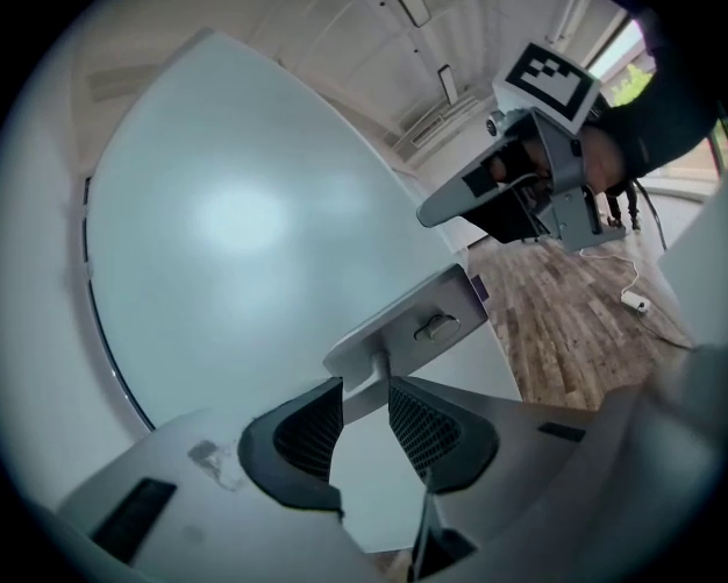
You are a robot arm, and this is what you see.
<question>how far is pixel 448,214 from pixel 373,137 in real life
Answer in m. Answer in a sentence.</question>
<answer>Between pixel 373,137 and pixel 448,214, the distance is 4.29 m.</answer>
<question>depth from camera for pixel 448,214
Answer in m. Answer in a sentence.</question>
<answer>Measured from the camera, pixel 448,214 is 0.14 m away.</answer>
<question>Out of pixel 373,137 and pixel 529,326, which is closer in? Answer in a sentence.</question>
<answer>From the camera's viewpoint, the closer of pixel 373,137 and pixel 529,326 is pixel 529,326.</answer>
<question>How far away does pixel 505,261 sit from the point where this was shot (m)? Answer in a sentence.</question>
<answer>The depth of pixel 505,261 is 2.25 m.</answer>
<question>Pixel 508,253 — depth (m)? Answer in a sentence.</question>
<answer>The z-distance from the camera to pixel 508,253 is 2.38 m.</answer>
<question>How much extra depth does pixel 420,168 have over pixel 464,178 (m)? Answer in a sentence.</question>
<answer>From the camera, pixel 420,168 is more distant than pixel 464,178 by 3.82 m.</answer>
